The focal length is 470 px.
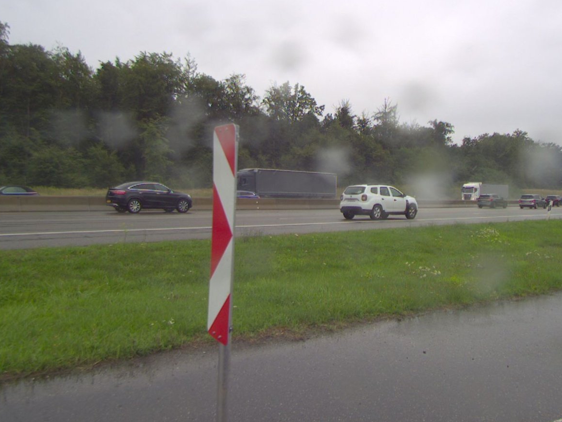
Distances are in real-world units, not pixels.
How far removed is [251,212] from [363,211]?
18808 millimetres

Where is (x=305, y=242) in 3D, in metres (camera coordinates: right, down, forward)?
(0.55, 0.67, 10.71)

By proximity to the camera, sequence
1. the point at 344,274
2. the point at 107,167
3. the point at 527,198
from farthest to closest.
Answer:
1. the point at 107,167
2. the point at 527,198
3. the point at 344,274

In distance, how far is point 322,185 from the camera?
202 ft

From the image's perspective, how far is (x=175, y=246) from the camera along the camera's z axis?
924 centimetres

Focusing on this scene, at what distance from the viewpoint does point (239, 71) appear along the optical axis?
88.6 inches

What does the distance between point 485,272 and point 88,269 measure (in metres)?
6.48

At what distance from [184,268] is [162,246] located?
1.25 metres

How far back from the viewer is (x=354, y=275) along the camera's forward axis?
7914mm

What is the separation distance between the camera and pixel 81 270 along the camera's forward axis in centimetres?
741

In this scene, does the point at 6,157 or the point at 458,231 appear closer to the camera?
the point at 458,231

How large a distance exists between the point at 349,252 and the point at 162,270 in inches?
168

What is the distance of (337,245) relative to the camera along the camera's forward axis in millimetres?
10883

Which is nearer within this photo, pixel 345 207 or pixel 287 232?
pixel 287 232

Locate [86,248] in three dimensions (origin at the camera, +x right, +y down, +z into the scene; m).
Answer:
(-3.39, 0.62, 8.39)

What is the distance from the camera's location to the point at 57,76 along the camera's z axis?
261 ft

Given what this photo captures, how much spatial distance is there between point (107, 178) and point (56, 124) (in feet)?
48.5

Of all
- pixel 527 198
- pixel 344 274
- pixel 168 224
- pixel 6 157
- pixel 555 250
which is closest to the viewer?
pixel 344 274

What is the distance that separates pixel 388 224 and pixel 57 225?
951 cm

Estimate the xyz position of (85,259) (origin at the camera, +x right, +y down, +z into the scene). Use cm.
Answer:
(-318, 75, 786)

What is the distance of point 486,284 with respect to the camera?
676 cm

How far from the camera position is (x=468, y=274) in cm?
771

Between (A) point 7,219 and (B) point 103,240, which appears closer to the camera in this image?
(B) point 103,240
